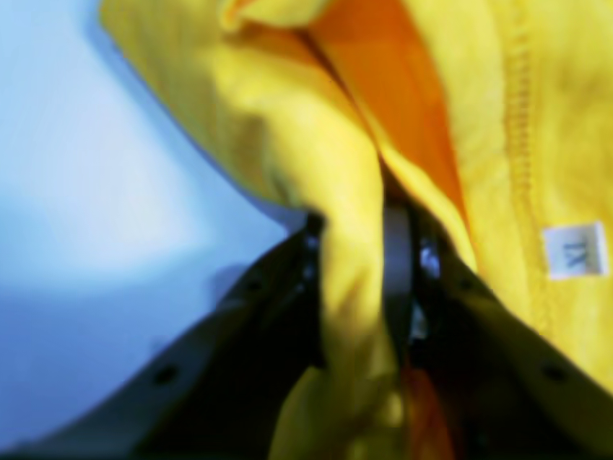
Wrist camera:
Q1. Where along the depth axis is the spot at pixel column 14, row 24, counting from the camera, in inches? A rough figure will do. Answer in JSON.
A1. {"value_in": 5}

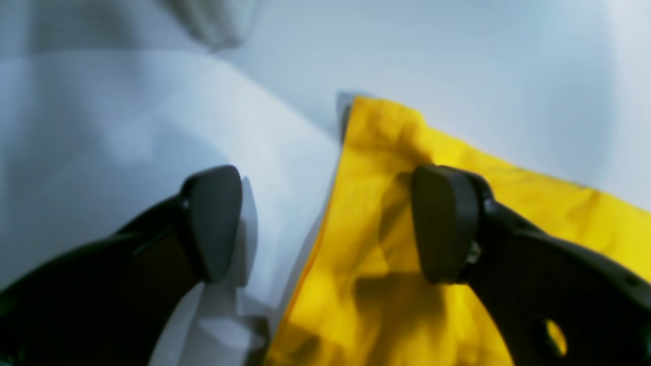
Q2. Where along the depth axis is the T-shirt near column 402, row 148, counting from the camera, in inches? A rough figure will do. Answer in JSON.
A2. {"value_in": 5}

